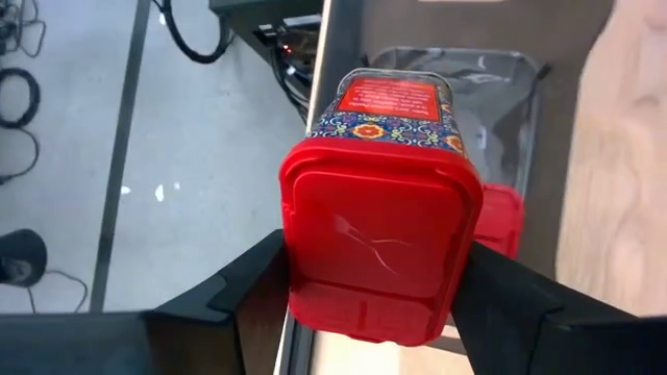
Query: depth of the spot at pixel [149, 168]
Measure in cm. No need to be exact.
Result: around 132 centimeters
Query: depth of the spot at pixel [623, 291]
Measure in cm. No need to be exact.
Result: around 21 centimeters
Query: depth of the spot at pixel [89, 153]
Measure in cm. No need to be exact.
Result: around 141 centimeters
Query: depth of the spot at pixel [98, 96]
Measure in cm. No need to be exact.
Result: around 142 centimeters
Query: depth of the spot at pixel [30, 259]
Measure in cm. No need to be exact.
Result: around 140 centimeters
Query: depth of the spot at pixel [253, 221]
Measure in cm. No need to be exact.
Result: around 120 centimeters
